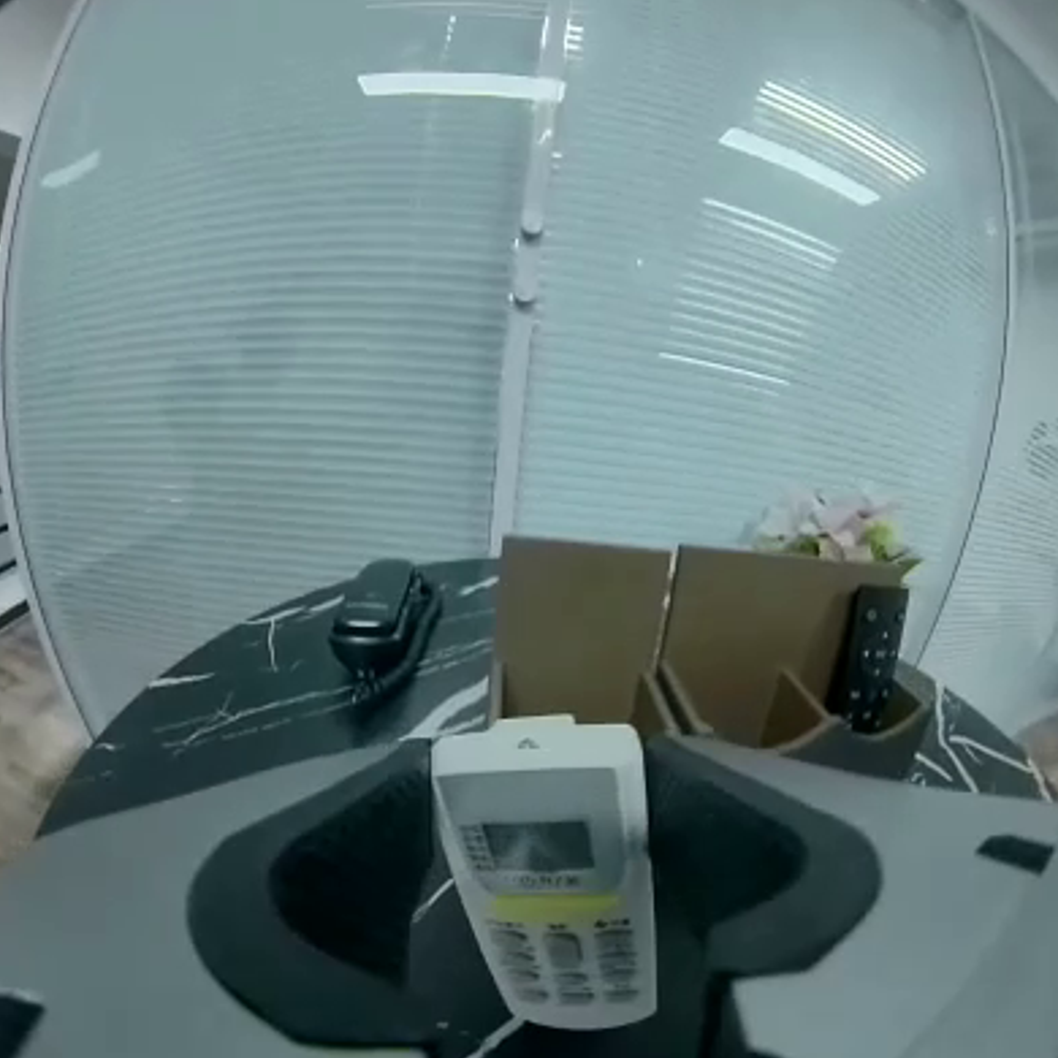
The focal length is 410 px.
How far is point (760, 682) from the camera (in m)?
0.21
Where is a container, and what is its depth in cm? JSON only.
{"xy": [592, 633], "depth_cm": 19.4}
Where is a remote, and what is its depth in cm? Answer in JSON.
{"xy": [546, 869], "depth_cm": 7.2}
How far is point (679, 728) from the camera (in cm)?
16.7
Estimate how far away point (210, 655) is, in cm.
30.6
